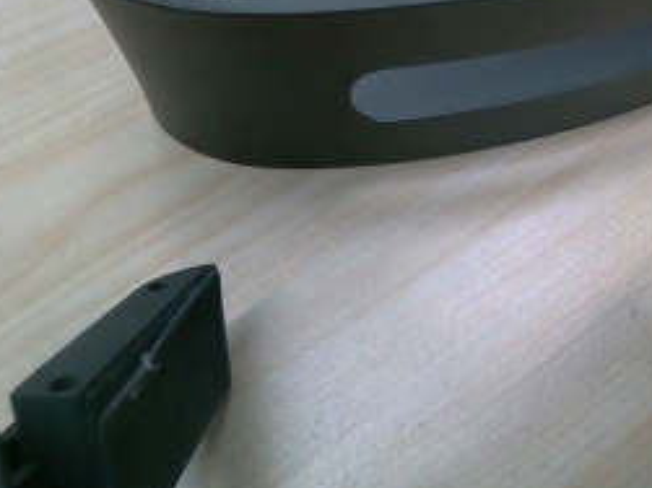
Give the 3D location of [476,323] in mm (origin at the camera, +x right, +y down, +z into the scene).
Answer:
(28, 15, 101)

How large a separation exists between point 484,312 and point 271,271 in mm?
41

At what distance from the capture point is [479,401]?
94mm

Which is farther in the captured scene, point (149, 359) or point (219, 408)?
point (219, 408)

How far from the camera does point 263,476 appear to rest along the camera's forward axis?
0.308ft

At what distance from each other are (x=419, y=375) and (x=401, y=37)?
5.7cm

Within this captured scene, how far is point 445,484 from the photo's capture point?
0.09 metres

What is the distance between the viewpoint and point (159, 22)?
0.09m

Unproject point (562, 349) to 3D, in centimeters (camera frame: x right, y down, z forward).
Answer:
(4.3, 1.9, 9.6)

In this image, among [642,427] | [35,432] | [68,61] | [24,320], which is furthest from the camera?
[68,61]

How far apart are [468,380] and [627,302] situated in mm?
34

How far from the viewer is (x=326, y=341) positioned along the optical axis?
0.10m

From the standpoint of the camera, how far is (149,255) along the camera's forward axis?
0.381ft

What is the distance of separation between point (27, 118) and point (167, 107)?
0.134 feet

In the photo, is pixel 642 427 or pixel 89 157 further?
pixel 89 157

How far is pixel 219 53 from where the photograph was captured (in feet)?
0.31

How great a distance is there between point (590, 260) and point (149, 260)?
86 millimetres

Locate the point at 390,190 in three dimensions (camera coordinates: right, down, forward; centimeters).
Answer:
(1.4, -1.1, 11.6)

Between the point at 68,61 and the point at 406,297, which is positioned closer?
the point at 406,297

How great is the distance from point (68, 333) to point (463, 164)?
83 mm

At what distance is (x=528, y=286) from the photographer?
0.10 m

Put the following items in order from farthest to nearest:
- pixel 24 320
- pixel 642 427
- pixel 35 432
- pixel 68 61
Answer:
1. pixel 68 61
2. pixel 24 320
3. pixel 642 427
4. pixel 35 432

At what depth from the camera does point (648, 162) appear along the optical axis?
11.2 centimetres
